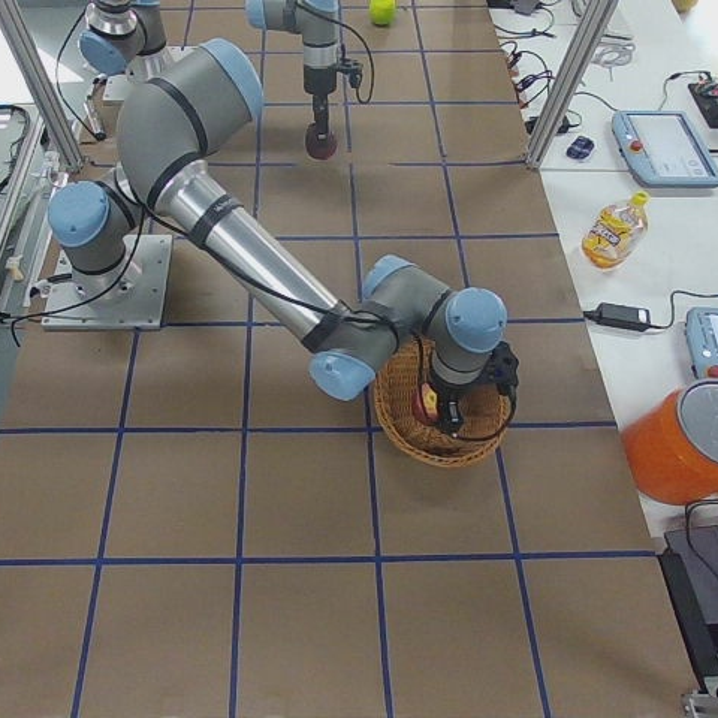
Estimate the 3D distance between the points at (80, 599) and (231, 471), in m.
0.321
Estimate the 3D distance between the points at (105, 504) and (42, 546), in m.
0.120
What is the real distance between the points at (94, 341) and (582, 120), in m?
1.488
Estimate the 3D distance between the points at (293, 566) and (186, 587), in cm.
18.4
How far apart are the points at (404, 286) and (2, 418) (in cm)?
82.4
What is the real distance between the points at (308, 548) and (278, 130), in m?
1.082
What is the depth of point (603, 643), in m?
0.880
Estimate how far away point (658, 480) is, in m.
0.998
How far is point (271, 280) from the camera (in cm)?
69.5
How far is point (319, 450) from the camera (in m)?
1.043
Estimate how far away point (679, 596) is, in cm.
91.0
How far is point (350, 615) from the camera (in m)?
0.905
